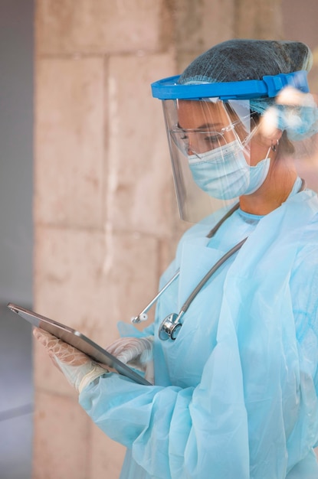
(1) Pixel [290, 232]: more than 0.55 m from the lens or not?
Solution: yes
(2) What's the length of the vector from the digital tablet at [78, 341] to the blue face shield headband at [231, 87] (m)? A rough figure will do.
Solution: 0.4 m
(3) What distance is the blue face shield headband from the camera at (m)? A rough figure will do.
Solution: 1.4 m
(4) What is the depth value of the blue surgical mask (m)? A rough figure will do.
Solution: 1.4 m
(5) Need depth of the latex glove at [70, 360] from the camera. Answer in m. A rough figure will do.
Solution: 1.4 m
